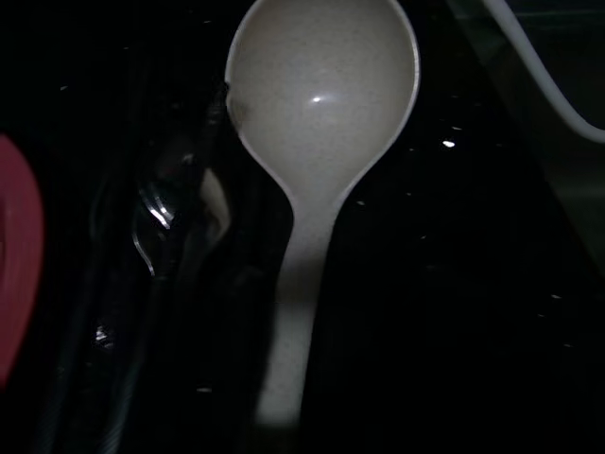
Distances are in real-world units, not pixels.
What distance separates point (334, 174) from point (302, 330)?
50 millimetres

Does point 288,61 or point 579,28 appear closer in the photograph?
point 288,61

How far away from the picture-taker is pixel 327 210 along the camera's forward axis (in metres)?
0.113

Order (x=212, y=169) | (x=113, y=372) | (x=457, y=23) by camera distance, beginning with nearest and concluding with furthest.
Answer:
(x=113, y=372), (x=212, y=169), (x=457, y=23)

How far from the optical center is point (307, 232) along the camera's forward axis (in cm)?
10.7

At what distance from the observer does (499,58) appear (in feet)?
0.972

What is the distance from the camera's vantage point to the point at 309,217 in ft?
0.362

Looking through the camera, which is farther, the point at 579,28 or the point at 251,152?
the point at 579,28

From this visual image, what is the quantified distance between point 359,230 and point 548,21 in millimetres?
278

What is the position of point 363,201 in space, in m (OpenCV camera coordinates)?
(0.024, -0.010, 0.159)

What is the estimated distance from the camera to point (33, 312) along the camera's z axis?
120mm

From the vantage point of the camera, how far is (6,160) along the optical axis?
0.147 meters

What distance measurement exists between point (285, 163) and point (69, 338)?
0.087 meters

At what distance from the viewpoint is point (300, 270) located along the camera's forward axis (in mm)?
101

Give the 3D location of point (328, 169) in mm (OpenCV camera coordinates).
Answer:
(7, -18, 120)

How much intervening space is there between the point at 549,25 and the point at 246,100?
302 mm

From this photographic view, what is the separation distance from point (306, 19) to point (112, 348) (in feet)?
0.352

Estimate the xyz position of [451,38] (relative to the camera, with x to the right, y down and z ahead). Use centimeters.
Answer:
(8.9, -11.6, 23.5)

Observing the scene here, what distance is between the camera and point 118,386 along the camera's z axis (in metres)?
0.089

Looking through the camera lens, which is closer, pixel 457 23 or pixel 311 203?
pixel 311 203

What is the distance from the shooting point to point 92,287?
12.9cm

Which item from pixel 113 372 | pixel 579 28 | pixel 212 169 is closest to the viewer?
pixel 113 372
